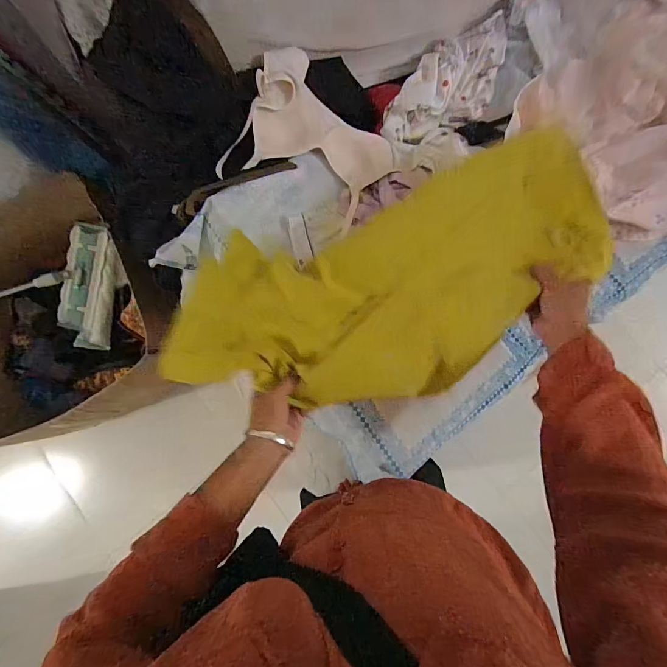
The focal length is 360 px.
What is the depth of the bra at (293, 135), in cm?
63.2
